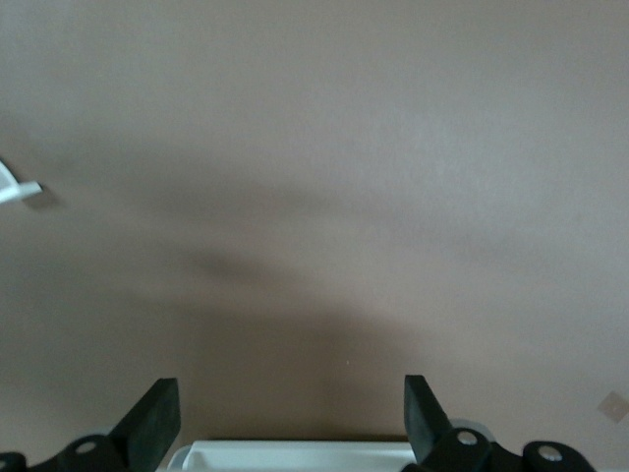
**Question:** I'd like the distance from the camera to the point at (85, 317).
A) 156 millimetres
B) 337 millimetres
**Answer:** B) 337 millimetres

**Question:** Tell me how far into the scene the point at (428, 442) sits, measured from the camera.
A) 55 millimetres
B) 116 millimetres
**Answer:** B) 116 millimetres

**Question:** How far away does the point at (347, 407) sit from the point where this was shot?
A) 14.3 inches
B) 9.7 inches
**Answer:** A) 14.3 inches

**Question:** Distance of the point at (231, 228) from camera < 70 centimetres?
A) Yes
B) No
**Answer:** A) Yes

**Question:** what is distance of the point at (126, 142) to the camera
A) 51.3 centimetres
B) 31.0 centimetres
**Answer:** B) 31.0 centimetres

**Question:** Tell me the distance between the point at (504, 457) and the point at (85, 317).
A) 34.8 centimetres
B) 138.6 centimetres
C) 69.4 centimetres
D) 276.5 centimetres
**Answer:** A) 34.8 centimetres

